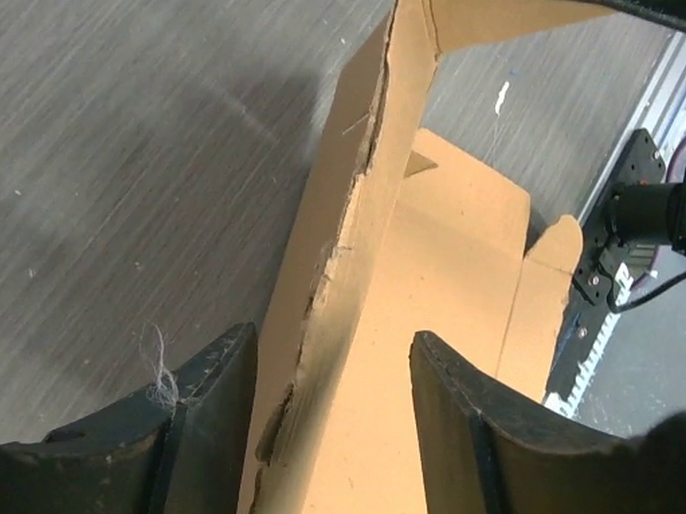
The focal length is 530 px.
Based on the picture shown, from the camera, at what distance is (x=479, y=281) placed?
457mm

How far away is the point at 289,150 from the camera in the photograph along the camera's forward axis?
0.353 metres

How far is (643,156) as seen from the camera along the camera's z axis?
58.0 cm

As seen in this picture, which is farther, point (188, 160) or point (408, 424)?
point (408, 424)

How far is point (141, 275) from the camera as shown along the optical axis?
305 mm

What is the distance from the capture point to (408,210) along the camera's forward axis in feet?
1.338

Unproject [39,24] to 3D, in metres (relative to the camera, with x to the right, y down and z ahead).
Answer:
(-0.157, -0.120, 0.270)

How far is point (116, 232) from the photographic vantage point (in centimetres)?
29.6

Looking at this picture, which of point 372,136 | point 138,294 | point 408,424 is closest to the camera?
point 372,136

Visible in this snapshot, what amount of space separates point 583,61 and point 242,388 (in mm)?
531

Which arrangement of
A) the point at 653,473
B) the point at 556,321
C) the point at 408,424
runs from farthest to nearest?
the point at 556,321 → the point at 408,424 → the point at 653,473

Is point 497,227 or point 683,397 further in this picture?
point 683,397

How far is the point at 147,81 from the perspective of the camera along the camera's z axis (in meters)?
0.301

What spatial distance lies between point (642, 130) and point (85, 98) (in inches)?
21.83

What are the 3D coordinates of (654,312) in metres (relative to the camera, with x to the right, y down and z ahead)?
(0.374, 0.066, 0.630)

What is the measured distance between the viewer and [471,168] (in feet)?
1.457

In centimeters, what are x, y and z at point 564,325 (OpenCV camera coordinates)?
(22.1, 6.8, 52.5)

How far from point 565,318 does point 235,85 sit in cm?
38.7

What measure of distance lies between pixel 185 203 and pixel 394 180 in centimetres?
20.3

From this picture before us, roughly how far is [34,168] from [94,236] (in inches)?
1.80

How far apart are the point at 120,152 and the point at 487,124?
11.91 inches

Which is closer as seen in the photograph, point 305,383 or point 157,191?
point 305,383

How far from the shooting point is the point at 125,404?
89 mm
